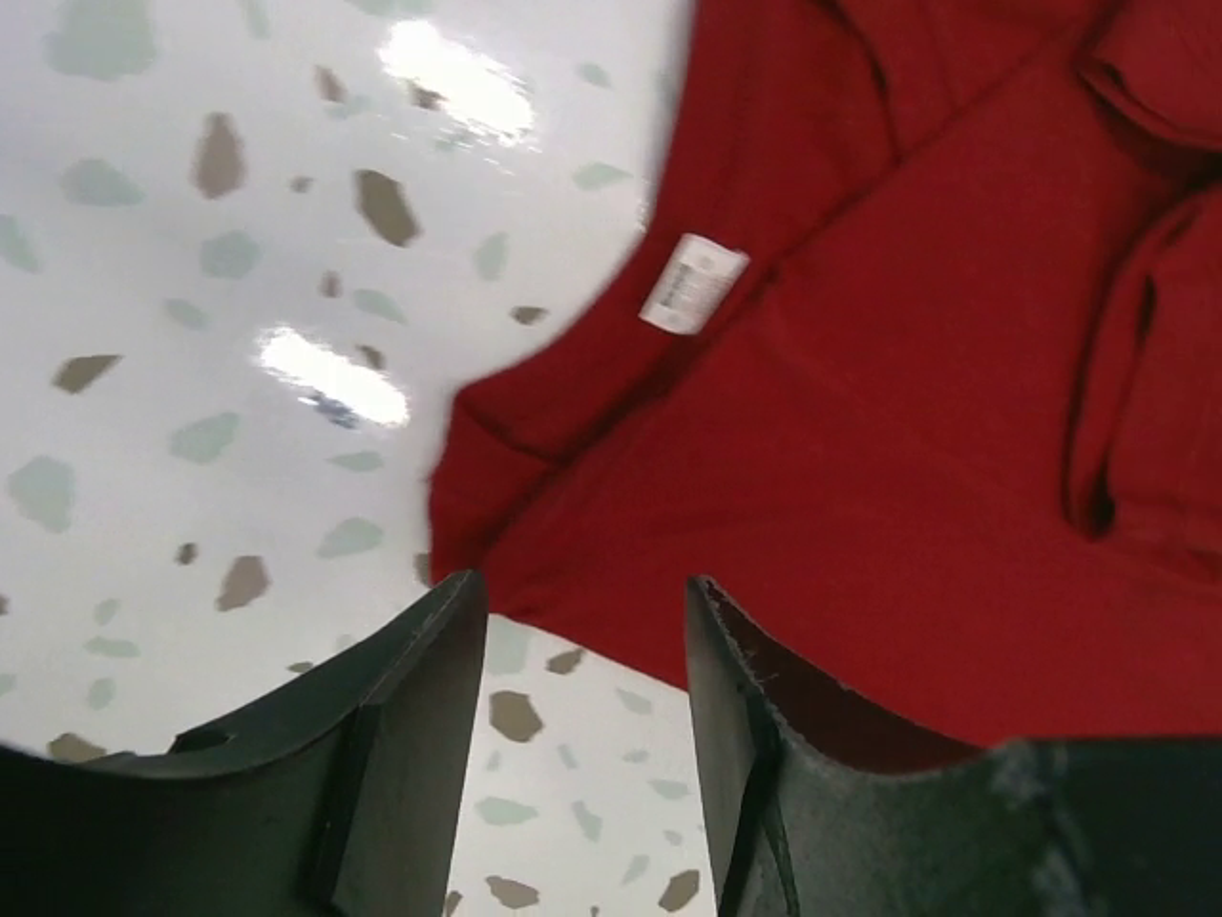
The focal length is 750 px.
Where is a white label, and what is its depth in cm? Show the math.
Location: (701, 272)
Edge pixels: (668, 332), (717, 245)
Size in the image = √((717 - 668)² + (332 - 245)²) = 100 px
Actual size ≈ 2.7 cm
Depth = focal length × actual size / size in the image = 750 × 2.7 / 100 = 20.3 cm
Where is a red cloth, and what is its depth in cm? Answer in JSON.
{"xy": [940, 457], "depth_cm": 23.1}
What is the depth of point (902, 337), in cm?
21.9
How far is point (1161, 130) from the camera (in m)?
0.20
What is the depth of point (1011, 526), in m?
0.24
